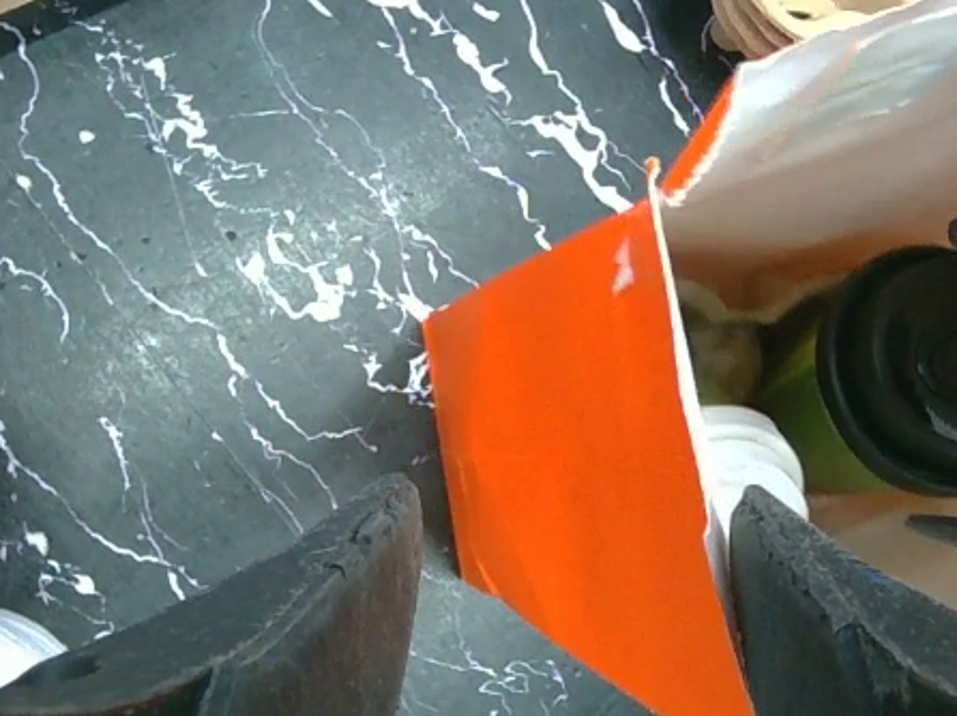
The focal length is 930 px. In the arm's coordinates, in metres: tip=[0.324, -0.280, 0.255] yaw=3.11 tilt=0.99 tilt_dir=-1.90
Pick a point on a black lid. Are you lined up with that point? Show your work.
Black lid: at (940, 331)
Spot straight below the gripper: (339, 455)
Error right in the picture ≈ 0.165 m
Error up in the picture ≈ 0.042 m
Picture right, in the arm's axes = (cos(yaw), sin(yaw)) = (cos(3.11), sin(3.11)) = (-1.000, 0.032)
Picture up, in the arm's axes = (-sin(yaw), cos(yaw)) = (-0.032, -1.000)
Move = error right × picture right + error up × picture up = 0.165 × (-1.000, 0.032) + 0.042 × (-0.032, -1.000) = (-0.166, -0.037) m
New position = tip + move = (0.324, -0.280) + (-0.166, -0.037) = (0.158, -0.317) m
Distance to move = √((-0.166)² + (-0.037)²) = 0.170 m
Lined up (within 0.02 m)? 0.170 ≥ 0.02, so no
